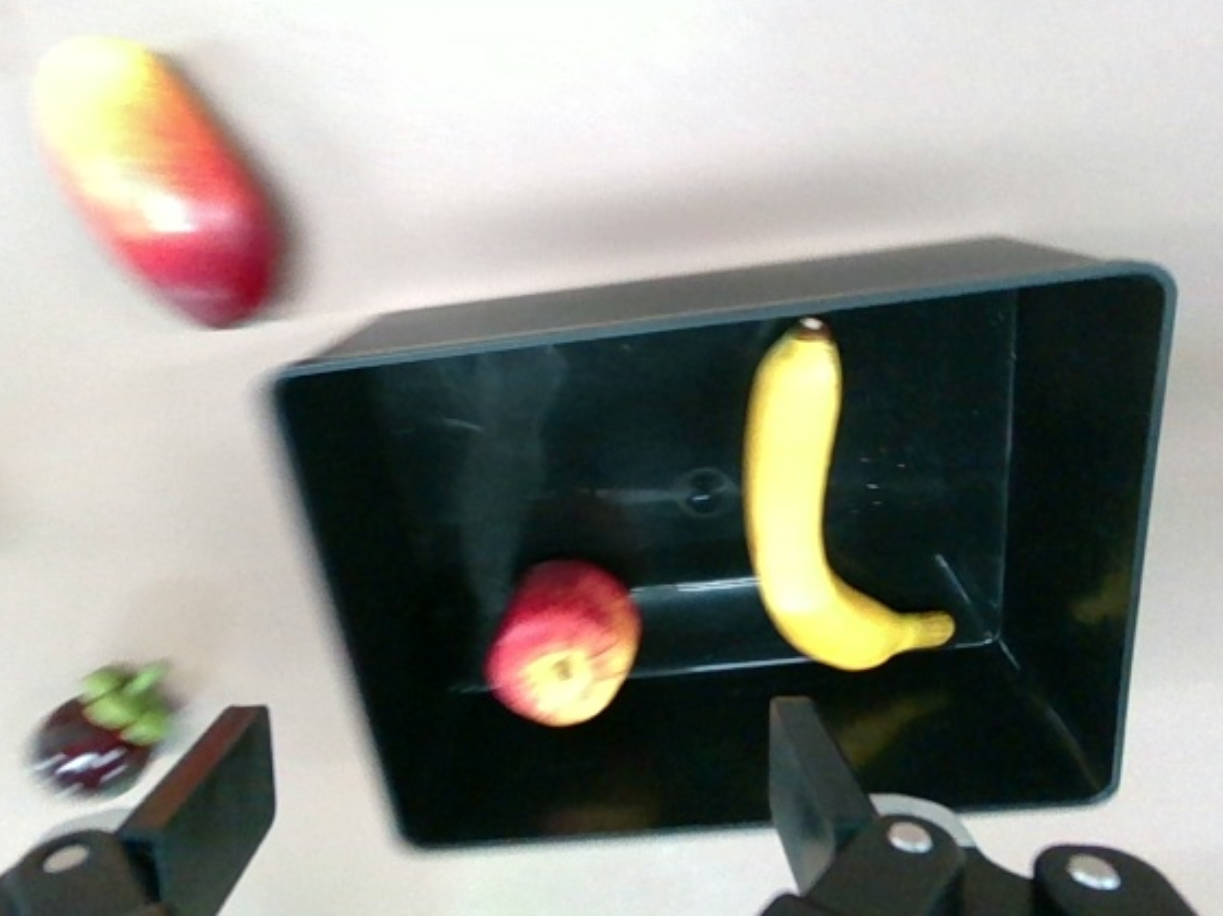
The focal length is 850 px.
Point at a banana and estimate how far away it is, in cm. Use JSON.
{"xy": [807, 511], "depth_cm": 39.3}
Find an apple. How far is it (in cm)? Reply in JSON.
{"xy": [563, 642], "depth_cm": 39.4}
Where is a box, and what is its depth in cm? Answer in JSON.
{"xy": [365, 589], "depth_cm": 38.1}
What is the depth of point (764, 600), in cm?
45.2
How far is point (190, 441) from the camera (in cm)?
43.1
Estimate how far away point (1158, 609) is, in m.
0.441
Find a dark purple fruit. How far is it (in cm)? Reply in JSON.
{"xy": [94, 733], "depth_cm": 44.0}
